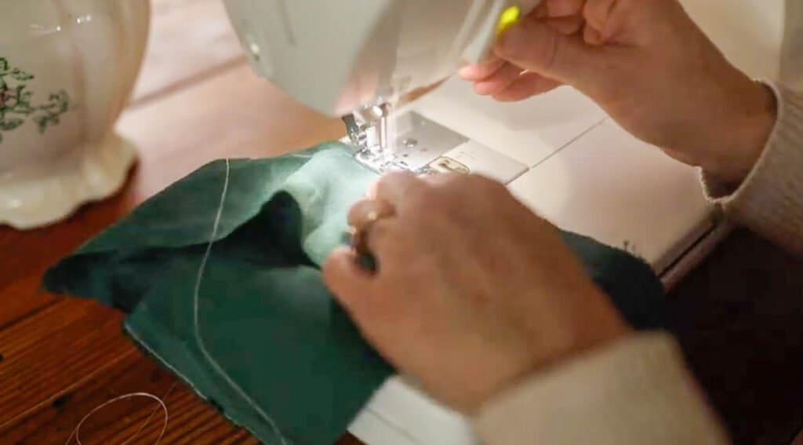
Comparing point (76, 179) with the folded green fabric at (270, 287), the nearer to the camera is the folded green fabric at (270, 287).
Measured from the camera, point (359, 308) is 693 mm away.
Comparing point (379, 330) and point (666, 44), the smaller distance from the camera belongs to point (379, 330).
